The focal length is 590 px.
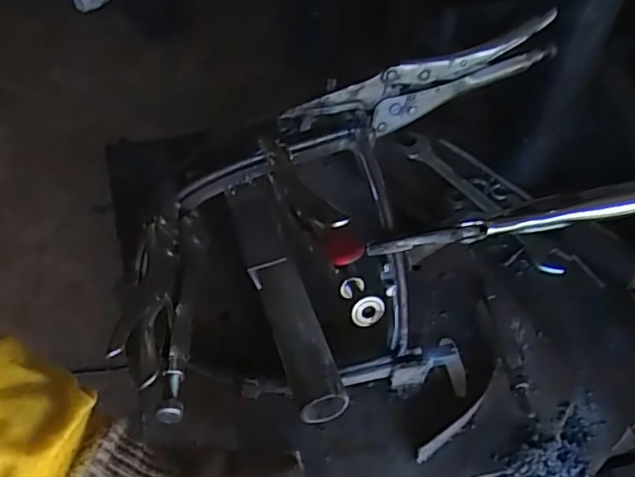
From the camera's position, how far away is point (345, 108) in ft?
1.38

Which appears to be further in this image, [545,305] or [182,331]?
[545,305]

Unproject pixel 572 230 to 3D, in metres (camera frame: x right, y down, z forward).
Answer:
(0.224, -0.007, 0.520)

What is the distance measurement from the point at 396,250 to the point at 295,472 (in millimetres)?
148

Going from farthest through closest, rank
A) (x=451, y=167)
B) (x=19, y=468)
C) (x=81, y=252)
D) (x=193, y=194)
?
(x=81, y=252) > (x=451, y=167) > (x=193, y=194) > (x=19, y=468)

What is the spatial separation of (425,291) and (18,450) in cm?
31.8

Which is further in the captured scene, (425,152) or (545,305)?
(425,152)

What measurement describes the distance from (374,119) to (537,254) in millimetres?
209

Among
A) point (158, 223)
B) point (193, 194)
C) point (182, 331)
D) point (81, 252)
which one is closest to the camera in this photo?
point (182, 331)

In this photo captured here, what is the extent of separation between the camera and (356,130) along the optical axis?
0.40 metres

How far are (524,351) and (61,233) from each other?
1.38 meters

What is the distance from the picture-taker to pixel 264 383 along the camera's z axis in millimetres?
405

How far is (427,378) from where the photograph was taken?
416mm

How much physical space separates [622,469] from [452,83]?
2.500ft

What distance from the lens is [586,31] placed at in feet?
1.48

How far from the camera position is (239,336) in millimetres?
434

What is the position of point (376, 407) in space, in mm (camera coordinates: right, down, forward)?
(41, 119, 416)

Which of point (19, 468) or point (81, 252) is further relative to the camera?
point (81, 252)

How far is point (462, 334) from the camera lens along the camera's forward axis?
1.470 ft

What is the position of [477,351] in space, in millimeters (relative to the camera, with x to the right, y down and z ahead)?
(118, 84, 437)

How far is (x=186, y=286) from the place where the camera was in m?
0.37

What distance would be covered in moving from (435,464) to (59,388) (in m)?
0.24

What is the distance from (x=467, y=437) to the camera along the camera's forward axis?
1.299 feet
